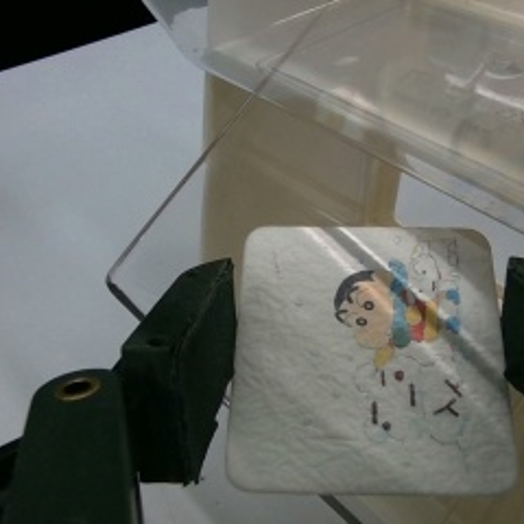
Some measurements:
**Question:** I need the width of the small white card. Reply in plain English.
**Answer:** The physical width of the small white card comes out to 49 mm.

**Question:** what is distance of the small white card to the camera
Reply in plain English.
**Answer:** In this image, the depth of the small white card is roughly 83 mm.

